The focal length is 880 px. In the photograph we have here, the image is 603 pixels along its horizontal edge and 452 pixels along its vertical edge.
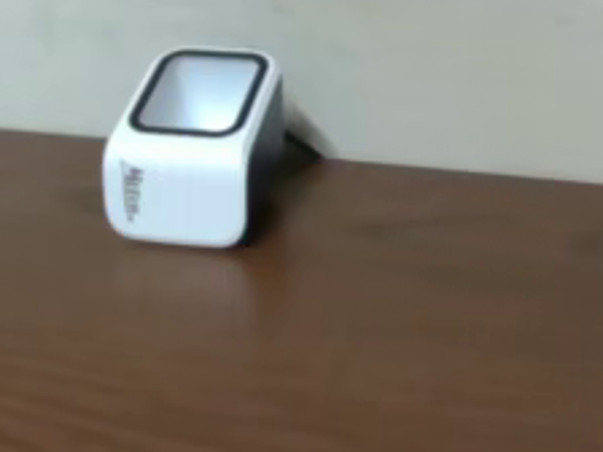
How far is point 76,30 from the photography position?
653 mm

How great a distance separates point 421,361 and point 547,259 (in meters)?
0.128

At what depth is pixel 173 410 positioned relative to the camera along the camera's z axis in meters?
0.389

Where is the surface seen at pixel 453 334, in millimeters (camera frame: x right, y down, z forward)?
(77, 55, 432)

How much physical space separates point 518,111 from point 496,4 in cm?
7.2

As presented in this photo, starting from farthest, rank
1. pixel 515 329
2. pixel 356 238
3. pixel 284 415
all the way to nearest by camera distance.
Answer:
pixel 356 238, pixel 515 329, pixel 284 415

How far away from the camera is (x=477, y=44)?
1.863 feet

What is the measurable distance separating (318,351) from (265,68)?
0.196 m

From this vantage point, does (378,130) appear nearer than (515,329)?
No

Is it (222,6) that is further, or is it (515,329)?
(222,6)

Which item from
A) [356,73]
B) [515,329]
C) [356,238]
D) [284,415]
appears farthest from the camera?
[356,73]

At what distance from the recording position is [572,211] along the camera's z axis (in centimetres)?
54.8

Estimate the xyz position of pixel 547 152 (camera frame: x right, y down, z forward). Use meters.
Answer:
(0.168, -0.050, 0.585)

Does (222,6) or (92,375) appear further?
(222,6)

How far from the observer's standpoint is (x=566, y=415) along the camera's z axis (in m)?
0.373

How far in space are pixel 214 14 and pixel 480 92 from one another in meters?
0.190

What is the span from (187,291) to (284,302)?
0.054 m

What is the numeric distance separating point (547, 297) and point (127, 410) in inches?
8.85

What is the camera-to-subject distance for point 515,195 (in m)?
0.571

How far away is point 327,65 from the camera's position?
606 mm

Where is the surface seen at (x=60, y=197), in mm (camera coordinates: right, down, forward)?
(-156, -18, 592)

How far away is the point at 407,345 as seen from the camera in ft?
1.392

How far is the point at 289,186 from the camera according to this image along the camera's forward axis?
1.953 feet
